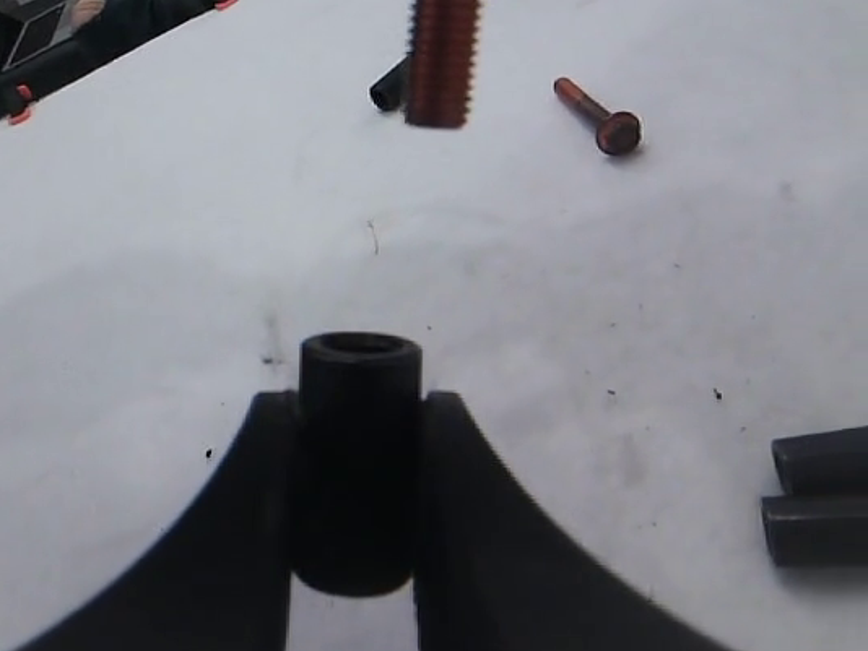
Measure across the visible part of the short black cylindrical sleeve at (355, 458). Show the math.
Actual size ≈ 3.6 cm
Opposite edges: (347, 596), (363, 331)
Size in the image = √((363 − 347)² + (596 − 331)²) = 265 px
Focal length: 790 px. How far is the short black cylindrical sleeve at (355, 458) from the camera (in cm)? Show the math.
Distance from the camera = focal length × actual size ÷ size in the image = 790 × 3.6 ÷ 265 = 10.7 cm
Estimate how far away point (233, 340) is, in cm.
35.2
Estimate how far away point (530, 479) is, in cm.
25.5
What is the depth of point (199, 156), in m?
0.495
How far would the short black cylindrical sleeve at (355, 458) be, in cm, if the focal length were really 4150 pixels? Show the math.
Distance from the camera = focal length × actual size ÷ size in the image = 4150 × 3.6 ÷ 265 = 56.4 cm
